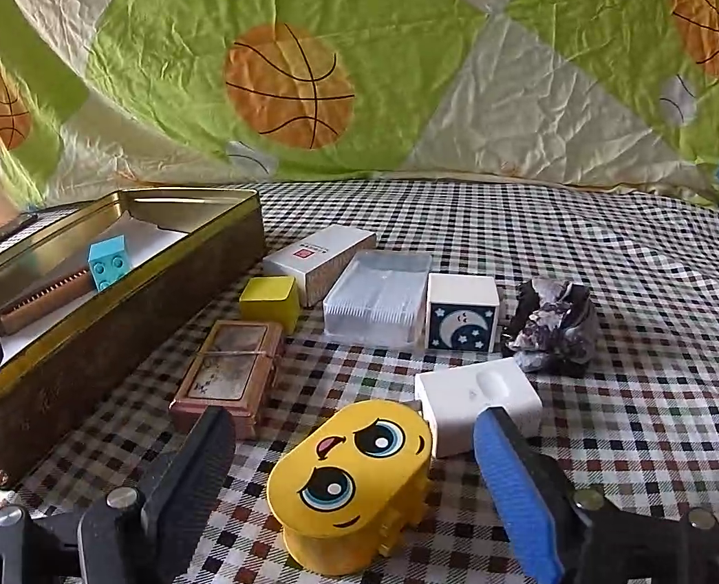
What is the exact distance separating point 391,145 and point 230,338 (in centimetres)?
33.9

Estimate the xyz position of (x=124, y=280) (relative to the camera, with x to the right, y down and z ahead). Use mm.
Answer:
(-129, -7, 207)

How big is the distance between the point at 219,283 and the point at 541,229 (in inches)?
11.28

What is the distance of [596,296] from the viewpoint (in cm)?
26.6

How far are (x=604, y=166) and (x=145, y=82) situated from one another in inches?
23.29

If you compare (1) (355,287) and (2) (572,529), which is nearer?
(2) (572,529)

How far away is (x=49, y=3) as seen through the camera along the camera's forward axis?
0.380 meters

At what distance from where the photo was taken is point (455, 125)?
1.478 feet

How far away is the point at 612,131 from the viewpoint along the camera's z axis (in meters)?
0.416

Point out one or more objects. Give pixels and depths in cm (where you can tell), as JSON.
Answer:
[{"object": "clear plastic box", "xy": [380, 300]}, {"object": "yellow cube", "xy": [270, 300], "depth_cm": 23.6}, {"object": "purple rock", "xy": [555, 327], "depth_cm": 19.1}, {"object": "white charger", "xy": [476, 406]}, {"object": "brown card box", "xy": [228, 372], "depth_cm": 19.3}, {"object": "tin", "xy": [108, 338], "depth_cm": 20.0}]

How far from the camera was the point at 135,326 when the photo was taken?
219mm

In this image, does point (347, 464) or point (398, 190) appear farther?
point (398, 190)

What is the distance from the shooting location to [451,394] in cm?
16.8

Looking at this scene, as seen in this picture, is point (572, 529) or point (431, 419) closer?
point (572, 529)

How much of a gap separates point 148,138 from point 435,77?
0.393 meters

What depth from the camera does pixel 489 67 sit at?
0.409m

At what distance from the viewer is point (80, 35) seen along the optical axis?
0.413 metres

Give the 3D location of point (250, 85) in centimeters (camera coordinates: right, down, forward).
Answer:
(-12.8, -24.5, 44.7)
